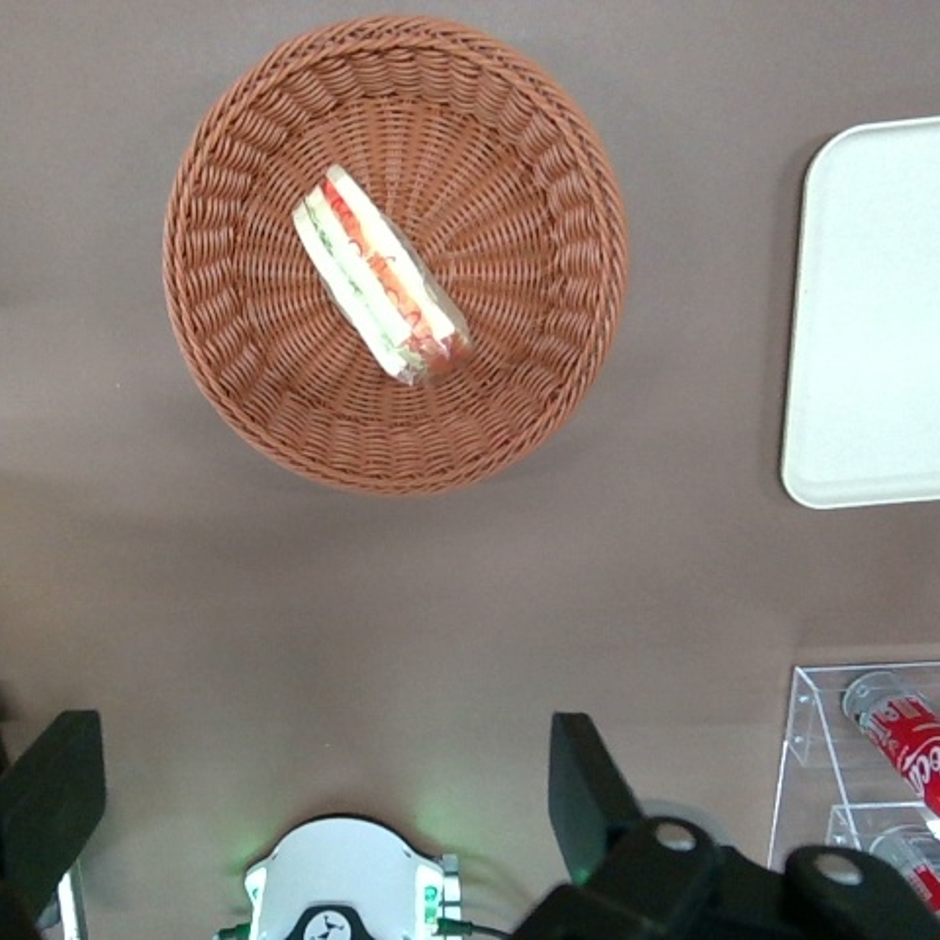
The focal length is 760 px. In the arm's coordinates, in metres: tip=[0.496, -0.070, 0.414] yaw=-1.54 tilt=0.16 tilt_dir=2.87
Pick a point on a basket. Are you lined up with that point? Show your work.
Basket: pixel (465, 141)
Where the gripper would land: (395, 376)
Offset right in the picture ≈ 0.047 m
Offset up in the picture ≈ 0.154 m
Picture right, in the arm's axes = (cos(yaw), sin(yaw)) = (cos(-1.54), sin(-1.54)) = (0.031, -1.000)
Picture up, in the arm's axes = (-sin(yaw), cos(yaw)) = (1.000, 0.031)
Move = offset right × picture right + offset up × picture up = 0.047 × (0.031, -1.000) + 0.154 × (1.000, 0.031) = (0.155, -0.042) m
Goal = tip + move = (0.496, -0.070) + (0.155, -0.042) = (0.651, -0.112) m
Length of the move = √(0.155² + (-0.042)²) = 0.161 m
Lined up (within 0.02 m)? 0.161 ≥ 0.02, so no
